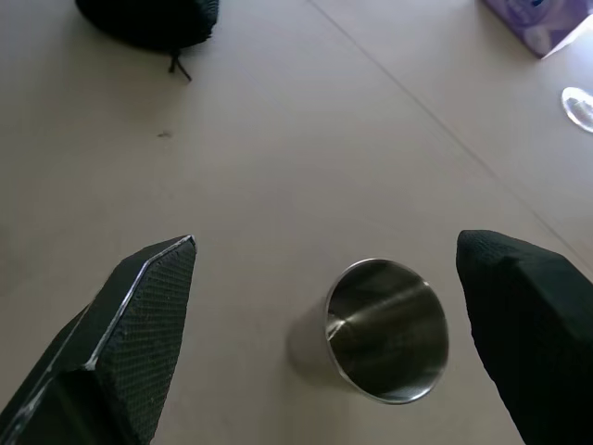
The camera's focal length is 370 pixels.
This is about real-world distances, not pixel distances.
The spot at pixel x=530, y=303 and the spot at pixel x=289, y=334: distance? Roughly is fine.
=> 6 inches
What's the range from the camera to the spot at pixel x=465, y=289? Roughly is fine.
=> 4 inches
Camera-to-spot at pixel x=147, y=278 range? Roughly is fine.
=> 3 inches
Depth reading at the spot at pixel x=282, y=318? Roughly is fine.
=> 9 inches
